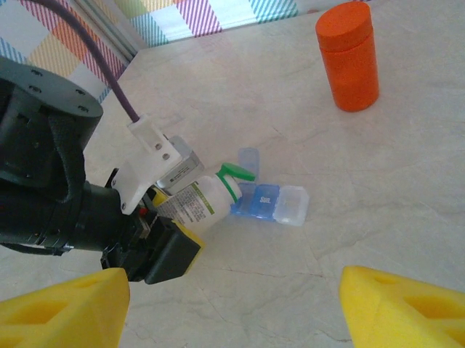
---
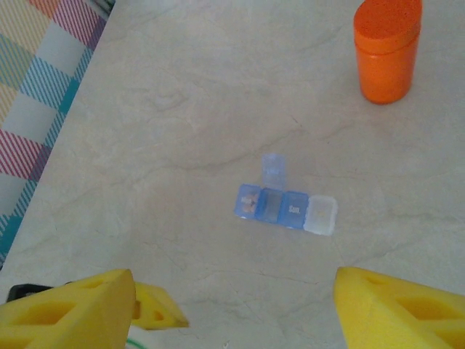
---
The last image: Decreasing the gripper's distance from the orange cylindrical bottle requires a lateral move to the right.
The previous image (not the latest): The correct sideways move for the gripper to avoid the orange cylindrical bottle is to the left.
